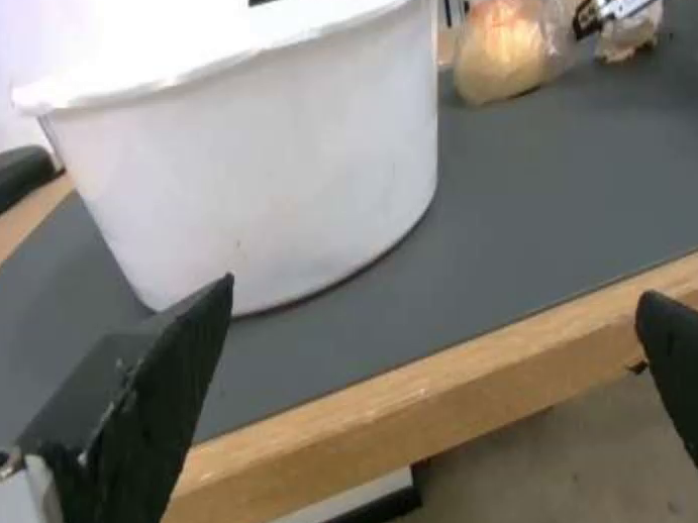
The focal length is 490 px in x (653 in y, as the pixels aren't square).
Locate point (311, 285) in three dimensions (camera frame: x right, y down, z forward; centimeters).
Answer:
(-1.7, 0.9, 23.9)

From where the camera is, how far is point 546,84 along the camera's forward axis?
40.7 cm

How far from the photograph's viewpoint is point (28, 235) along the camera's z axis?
1.417 ft

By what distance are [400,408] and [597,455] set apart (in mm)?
1042

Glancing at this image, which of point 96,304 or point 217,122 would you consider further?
point 96,304

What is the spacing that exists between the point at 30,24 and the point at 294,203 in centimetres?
69.7

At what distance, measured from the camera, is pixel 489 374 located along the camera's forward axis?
0.603 feet

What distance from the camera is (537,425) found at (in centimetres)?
114.7

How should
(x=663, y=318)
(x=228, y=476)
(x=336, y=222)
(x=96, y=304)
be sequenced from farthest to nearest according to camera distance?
(x=96, y=304) > (x=336, y=222) > (x=228, y=476) > (x=663, y=318)

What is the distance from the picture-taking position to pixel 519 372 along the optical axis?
186 mm

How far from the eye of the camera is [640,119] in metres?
0.306

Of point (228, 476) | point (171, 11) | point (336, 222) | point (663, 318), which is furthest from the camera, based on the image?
point (171, 11)

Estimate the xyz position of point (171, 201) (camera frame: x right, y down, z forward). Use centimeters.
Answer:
(-7.4, -1.9, 21.6)

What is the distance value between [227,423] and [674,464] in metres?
1.095

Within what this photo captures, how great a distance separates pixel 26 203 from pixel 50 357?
0.340 metres

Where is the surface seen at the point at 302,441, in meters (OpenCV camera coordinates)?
(-0.017, 0.051, 0.184)

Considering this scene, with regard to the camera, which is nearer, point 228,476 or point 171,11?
point 228,476

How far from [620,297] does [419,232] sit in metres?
0.109

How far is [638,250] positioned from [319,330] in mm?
145

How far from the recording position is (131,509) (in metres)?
0.083

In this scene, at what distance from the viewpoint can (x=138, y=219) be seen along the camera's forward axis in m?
0.229

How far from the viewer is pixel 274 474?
0.612 ft

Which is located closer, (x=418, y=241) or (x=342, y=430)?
(x=342, y=430)
